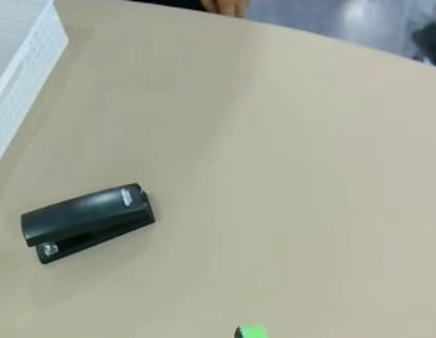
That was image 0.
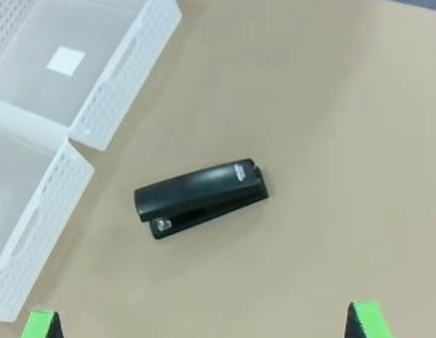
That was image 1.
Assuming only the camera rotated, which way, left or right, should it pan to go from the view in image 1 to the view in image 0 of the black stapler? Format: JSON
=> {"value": "right"}
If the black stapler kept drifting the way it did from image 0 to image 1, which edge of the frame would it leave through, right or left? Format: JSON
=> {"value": "right"}
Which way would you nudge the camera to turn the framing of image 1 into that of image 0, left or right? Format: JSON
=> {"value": "right"}
